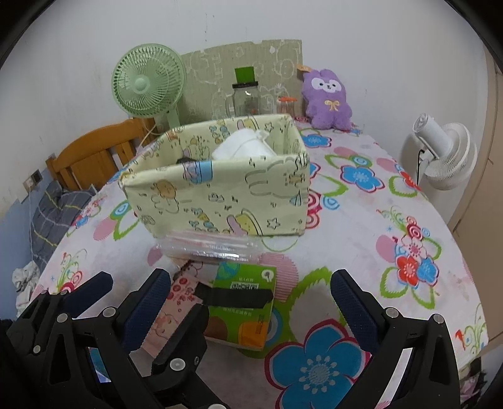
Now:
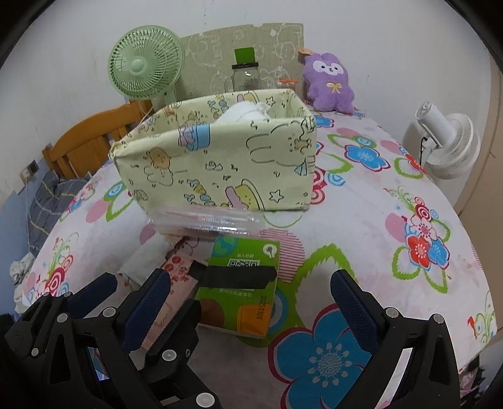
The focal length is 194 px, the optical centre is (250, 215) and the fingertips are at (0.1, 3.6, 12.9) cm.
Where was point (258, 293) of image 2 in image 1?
[257, 312]
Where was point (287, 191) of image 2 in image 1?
[283, 219]
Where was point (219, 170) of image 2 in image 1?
[221, 201]
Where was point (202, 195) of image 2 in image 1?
[206, 222]
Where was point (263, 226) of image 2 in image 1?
[261, 250]
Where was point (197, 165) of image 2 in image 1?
[200, 196]
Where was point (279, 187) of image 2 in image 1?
[275, 216]
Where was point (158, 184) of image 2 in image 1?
[165, 211]
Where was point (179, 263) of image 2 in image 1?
[185, 284]
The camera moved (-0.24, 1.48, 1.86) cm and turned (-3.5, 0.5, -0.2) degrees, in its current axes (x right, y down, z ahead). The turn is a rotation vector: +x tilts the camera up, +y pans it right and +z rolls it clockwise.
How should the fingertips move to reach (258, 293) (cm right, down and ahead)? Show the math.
In image 1: (257, 312)
Lens distortion: small
With the camera's turn undone = (257, 312) rotated by (3.5, -0.5, 0.2) degrees = (255, 298)
Shift in y = 298 - 293 = 5 px, too small to triangulate
Depth ≈ 12.0 cm
Right of the camera ≈ 0.5 cm
Down from the camera ≈ 5.1 cm
From the fingertips = (right, down, depth) - fingertips = (0.5, 5.1, 12.0) - (0.1, 3.6, 12.9) = (0.4, 1.5, -0.9) cm
Between the fingers? maybe
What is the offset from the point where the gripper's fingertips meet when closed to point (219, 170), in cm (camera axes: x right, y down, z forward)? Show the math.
In image 1: (221, 201)
Lens distortion: small
With the camera's turn undone = (221, 201) rotated by (3.5, -0.5, 0.2) degrees = (219, 189)
Shift in y = 189 - 170 = 19 px
Pixels from centre = 189 - 215 = -26 px
Depth = (focal length · move down - pixels from centre · move ahead) / shift = (194 · 1.48 - (-26) · 1.86) / 19 = (287.12 - (-48.36)) / 19 = 335.48 / 19 = 17.7 cm
Right of the camera = (x - centre x) · depth / focal length = (219 - 250) · 17.7 / 194 = -2.8 cm
Down from the camera = (y - centre y) · depth / focal length = (170 - 215) · 17.7 / 194 = -4.1 cm
From the fingertips = (right, down, depth) - fingertips = (-2.8, -4.1, 17.7) - (0.1, 3.6, 12.9) = (-2.9, -7.7, 4.8) cm
Between the fingers? no
